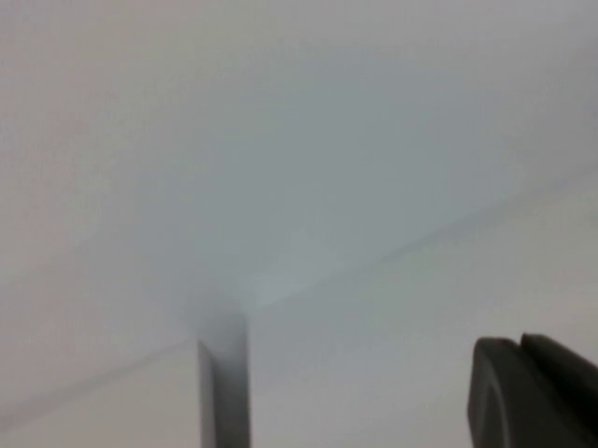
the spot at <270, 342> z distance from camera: 59 cm.
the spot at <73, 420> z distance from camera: 63 cm.
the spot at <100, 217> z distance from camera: 55 cm.
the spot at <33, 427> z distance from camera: 65 cm.
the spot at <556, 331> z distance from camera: 45 cm.
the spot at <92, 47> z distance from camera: 47 cm.
